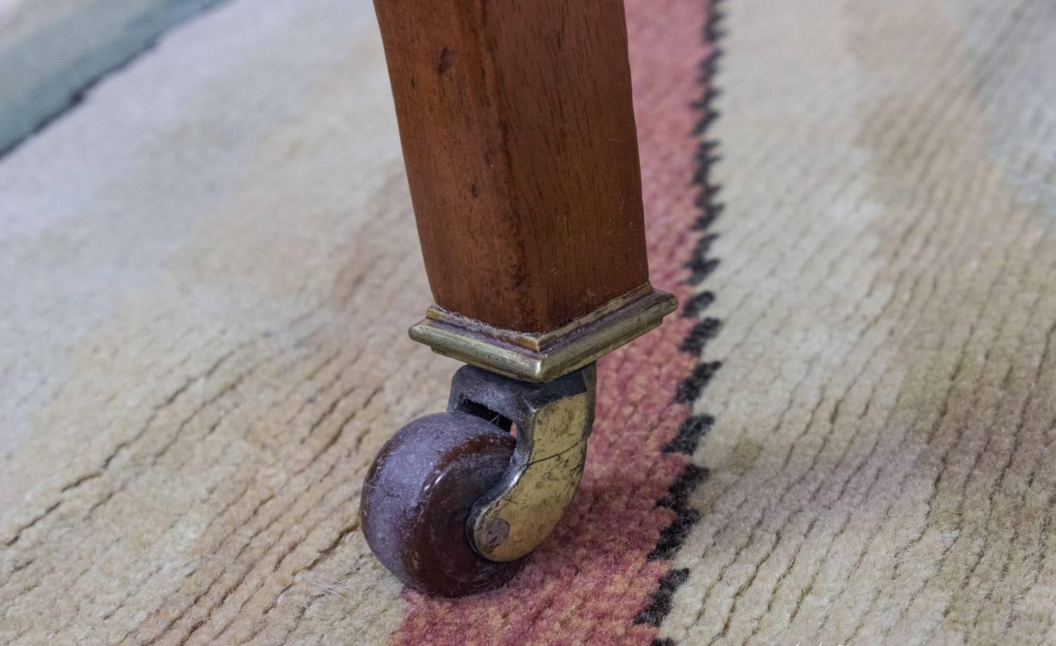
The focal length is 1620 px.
**Depth reading at the surface at column 940, row 353 in centimetres?**
34.6 centimeters

**Estimate the distance between the camera and the caster wheel at column 435, row 504. Give it in centimetres.**
27.3 centimeters

**Give me the range from the camera to the surface at column 196, row 423. Give it in centimetres.**
35.2 centimeters

**Find the depth of the surface at column 591, row 180. Give it in centimetres.**
27.3 centimeters

**what is distance of the surface at column 635, row 384 to the camera
Give it in centimetres.**
35.6 centimeters

**Estimate the distance that separates the surface at column 196, row 423 and the caster wheel at column 435, row 504. Give it in centimetres.**
9.8 centimeters

